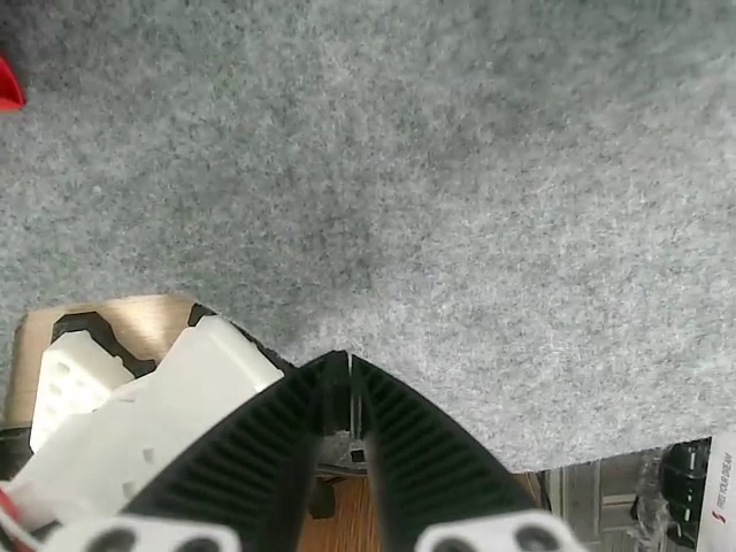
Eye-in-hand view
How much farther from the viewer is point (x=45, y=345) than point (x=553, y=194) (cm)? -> 3.3
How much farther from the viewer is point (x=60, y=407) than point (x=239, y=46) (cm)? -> 3.7
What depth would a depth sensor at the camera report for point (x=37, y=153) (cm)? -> 17.5
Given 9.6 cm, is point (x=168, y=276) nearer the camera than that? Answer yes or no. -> no
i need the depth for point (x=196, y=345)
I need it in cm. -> 18.8
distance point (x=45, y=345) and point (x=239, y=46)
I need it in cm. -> 14.3
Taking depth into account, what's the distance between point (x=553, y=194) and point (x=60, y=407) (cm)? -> 19.7
